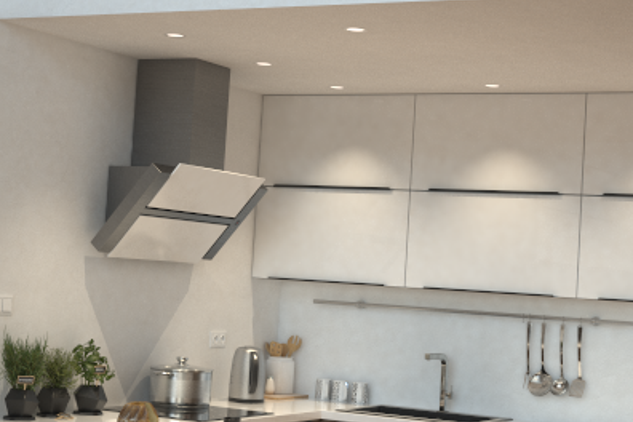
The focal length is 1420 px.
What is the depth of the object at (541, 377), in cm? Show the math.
Edges: (559, 324), (559, 396)
True span ~ 34.4 cm
Apparent span = 396 - 324 = 72 px
Distance = focal length * true span / apparent span = 1420 * 34.4 / 72 = 678.4 cm
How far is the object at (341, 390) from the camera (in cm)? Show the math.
Edges: (314, 389), (369, 394)
True span ~ 28.3 cm
Apparent span = sqrt((369 - 314)**2 + (394 - 389)**2) = 55 px
Distance = focal length * true span / apparent span = 1420 * 28.3 / 55 = 730.7 cm
